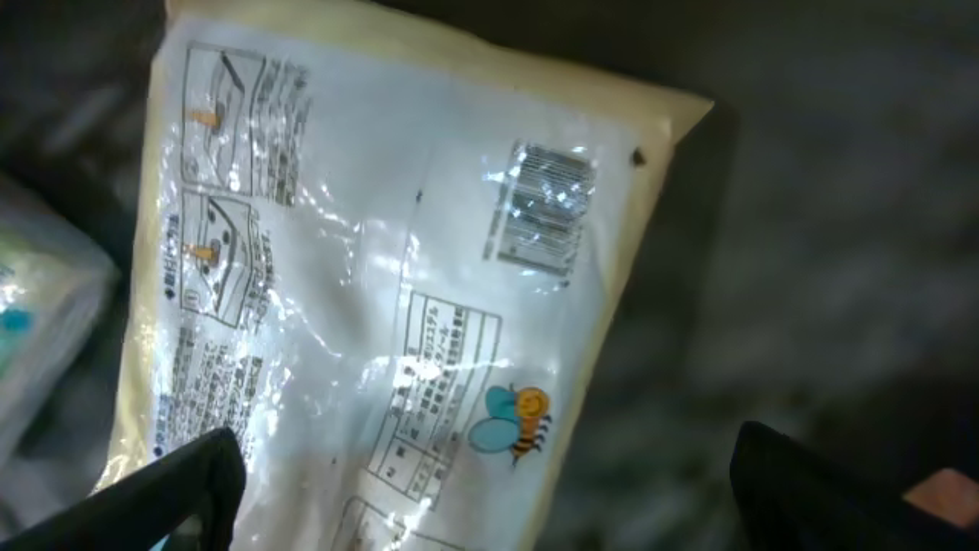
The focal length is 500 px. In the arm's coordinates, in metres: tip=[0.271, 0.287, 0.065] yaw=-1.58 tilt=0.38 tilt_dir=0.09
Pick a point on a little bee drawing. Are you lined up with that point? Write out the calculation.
Little bee drawing: at (511, 430)
Spot straight below the gripper: (487, 443)
Error right in the image ≈ 0.005 m
Error up in the image ≈ 0.002 m
Image right, in the arm's axes = (cos(yaw), sin(yaw)) = (cos(-1.58), sin(-1.58)) = (-0.009, -1.000)
Image up, in the arm's axes = (-sin(yaw), cos(yaw)) = (1.000, -0.009)
Move = error right × image right + error up × image up = 0.005 × (-0.009, -1.000) + 0.002 × (1.000, -0.009) = (0.002, -0.005) m
Goal = tip + move = (0.271, 0.287) + (0.002, -0.005) = (0.273, 0.282) m
Distance to move = √(0.002² + (-0.005)²) = 0.005 m
Lined up (within 0.02 m)? 0.005 < 0.02, so yes
